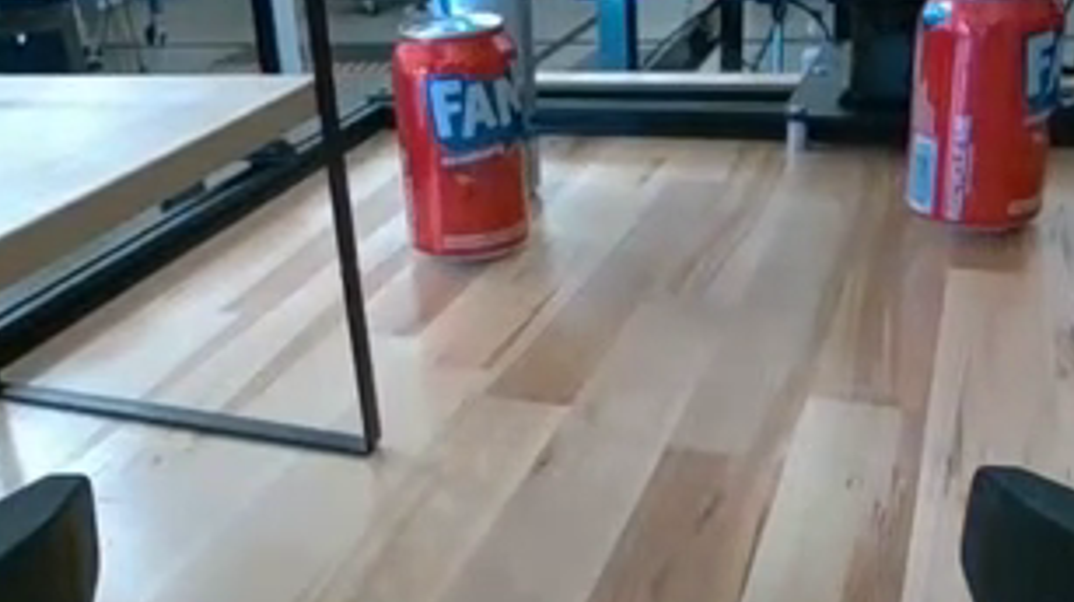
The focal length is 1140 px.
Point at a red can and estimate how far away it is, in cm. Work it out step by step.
Location: (991, 26)
Endpoints: (916, 93), (1055, 103)
Apparent span = √((1055 - 916)² + (103 - 93)²) = 139 px
Real span ≈ 6.4 cm
Depth = focal length × real span / apparent span = 1140 × 6.4 / 139 = 52.5 cm
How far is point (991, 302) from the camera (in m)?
0.507
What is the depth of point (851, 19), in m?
0.731
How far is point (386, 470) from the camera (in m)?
0.432
